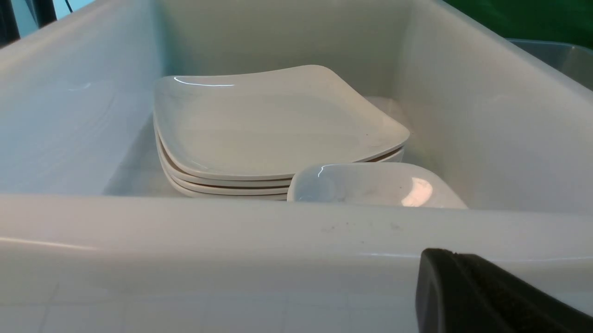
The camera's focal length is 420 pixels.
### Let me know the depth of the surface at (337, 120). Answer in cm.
46.9cm

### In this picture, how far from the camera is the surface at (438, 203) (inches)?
11.9in

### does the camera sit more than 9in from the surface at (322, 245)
no

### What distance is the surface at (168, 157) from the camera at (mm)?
366mm

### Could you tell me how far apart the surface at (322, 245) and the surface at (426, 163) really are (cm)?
36.7cm

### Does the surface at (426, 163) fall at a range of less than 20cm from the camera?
no

